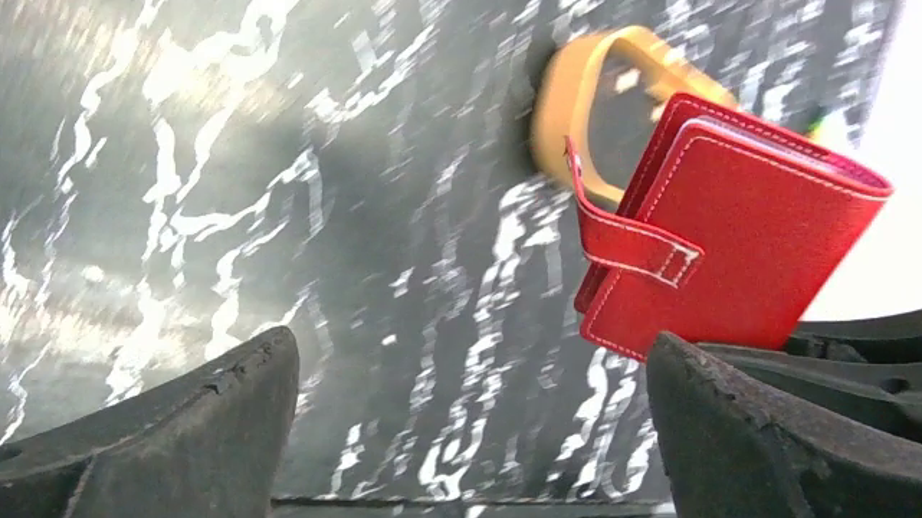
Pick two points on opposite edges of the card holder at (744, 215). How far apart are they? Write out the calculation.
Real span ≈ 9.5 cm
Edge pixels: (582, 230), (875, 215)
Span in pixels = sqrt((875 - 582)^2 + (230 - 215)^2) = 293 px
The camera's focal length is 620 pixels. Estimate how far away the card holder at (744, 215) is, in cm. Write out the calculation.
Distance = focal length * real span / span in pixels = 620 * 9.5 / 293 = 20.1 cm
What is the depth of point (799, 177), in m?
0.20
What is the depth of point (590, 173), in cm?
40.6
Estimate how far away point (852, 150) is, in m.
0.74
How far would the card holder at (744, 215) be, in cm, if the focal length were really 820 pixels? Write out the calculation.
Distance = focal length * real span / span in pixels = 820 * 9.5 / 293 = 26.6 cm
